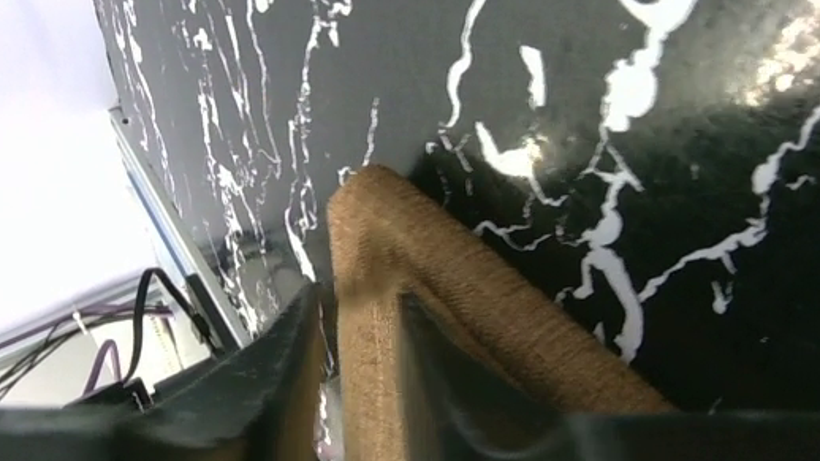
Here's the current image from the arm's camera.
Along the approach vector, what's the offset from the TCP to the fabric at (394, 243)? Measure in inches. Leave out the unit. 0.3
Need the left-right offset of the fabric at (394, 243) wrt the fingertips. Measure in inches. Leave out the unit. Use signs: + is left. -0.4
